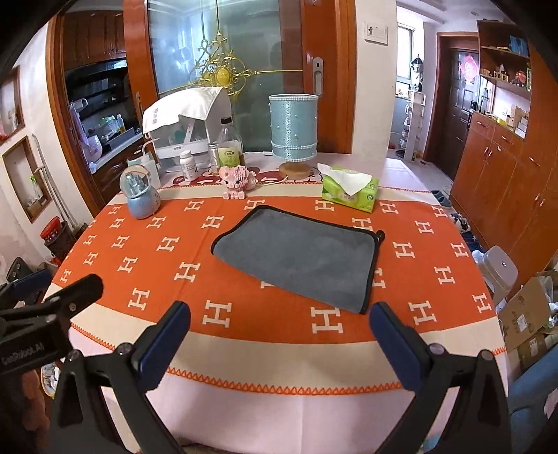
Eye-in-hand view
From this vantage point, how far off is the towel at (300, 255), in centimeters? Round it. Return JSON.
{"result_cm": 40}

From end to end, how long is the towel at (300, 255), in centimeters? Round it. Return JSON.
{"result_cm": 30}

